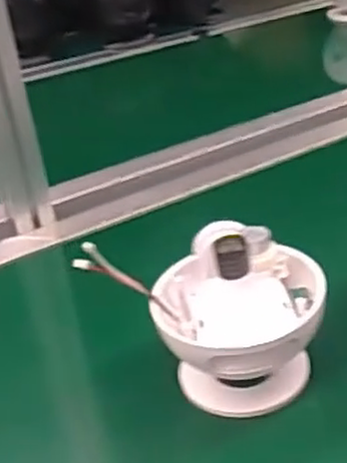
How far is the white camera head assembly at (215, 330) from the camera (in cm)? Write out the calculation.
Edge pixels: (73, 267), (323, 268)
Actual span ≈ 17.6 cm
Span in the image = √((323 - 73)² + (268 - 267)²) = 250 px
Focal length ≈ 710 px
Depth = focal length · actual span / span in the image = 710 · 17.6 / 250 = 50.0 cm
